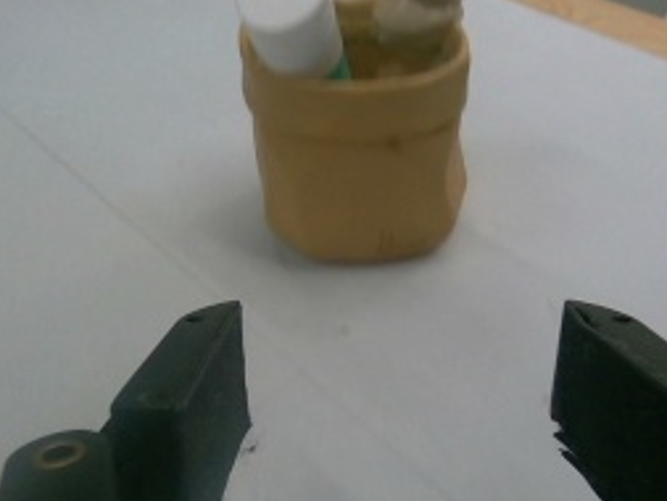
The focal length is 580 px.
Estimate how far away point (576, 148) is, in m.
0.281
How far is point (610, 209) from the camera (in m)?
0.253
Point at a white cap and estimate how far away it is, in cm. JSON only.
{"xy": [291, 22], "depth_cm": 15.5}
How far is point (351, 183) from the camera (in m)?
0.196
